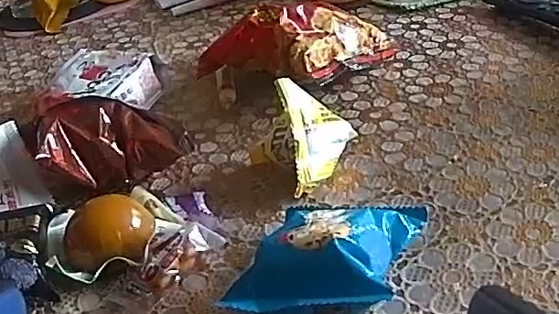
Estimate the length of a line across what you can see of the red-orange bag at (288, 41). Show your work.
True size ≈ 11.9 cm
Opposite edges: (212, 41), (392, 41)
Size in the image = 392 − 212 = 180 px
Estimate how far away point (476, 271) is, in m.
0.276
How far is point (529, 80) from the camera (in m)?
0.404
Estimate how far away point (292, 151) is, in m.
0.336
